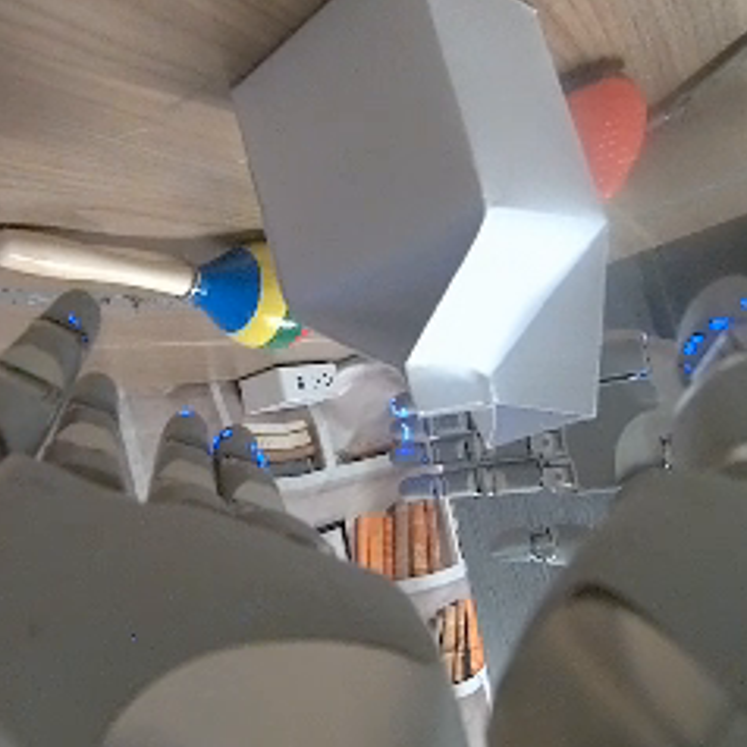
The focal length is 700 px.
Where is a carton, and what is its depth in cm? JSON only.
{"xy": [419, 155], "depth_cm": 18.5}
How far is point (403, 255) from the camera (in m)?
0.19
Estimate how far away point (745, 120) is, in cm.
42.4
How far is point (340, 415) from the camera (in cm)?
105.0
